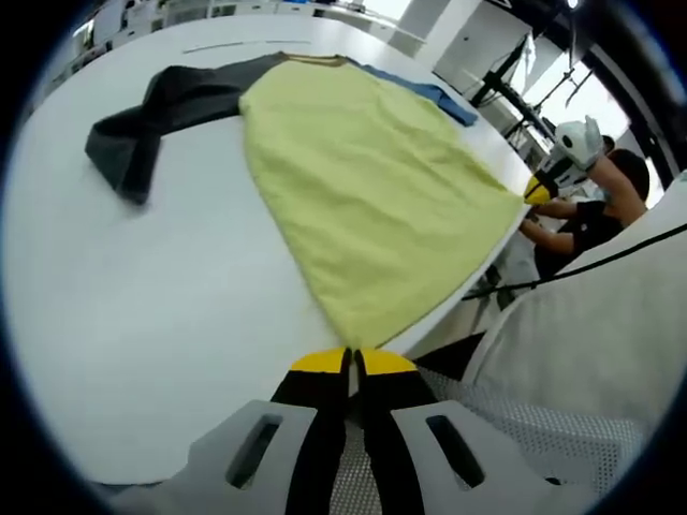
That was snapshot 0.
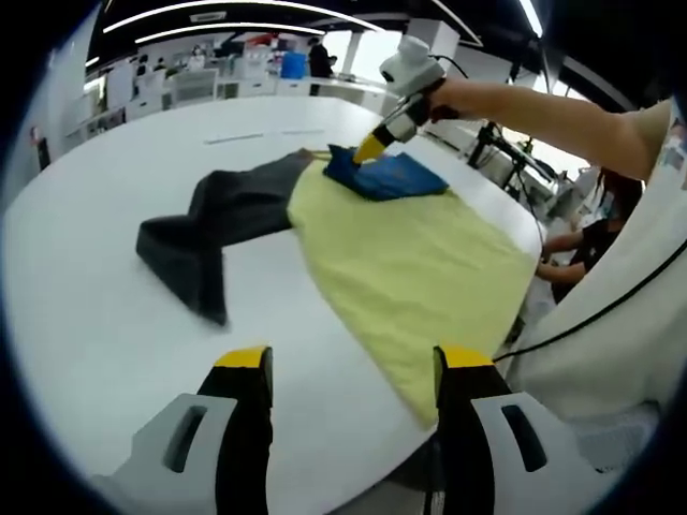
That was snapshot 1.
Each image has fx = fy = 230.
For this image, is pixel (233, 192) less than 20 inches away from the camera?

yep

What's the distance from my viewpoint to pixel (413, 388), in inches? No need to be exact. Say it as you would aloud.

six inches

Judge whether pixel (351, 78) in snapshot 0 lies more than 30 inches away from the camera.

nope

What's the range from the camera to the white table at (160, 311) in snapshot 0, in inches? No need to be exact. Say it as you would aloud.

four inches

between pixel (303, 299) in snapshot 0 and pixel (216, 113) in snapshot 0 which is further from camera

pixel (216, 113) in snapshot 0

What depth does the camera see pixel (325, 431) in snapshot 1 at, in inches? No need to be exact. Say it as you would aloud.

five inches

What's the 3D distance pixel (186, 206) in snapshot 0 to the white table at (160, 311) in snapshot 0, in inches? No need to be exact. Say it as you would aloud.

three inches

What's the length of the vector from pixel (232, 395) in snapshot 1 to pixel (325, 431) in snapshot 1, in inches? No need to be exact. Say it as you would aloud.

four inches

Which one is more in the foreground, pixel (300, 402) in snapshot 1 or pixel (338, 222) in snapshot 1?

pixel (300, 402) in snapshot 1

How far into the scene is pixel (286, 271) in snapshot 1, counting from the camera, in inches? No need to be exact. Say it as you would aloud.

eight inches

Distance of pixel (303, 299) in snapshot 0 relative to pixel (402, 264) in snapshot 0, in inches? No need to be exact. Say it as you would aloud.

three inches

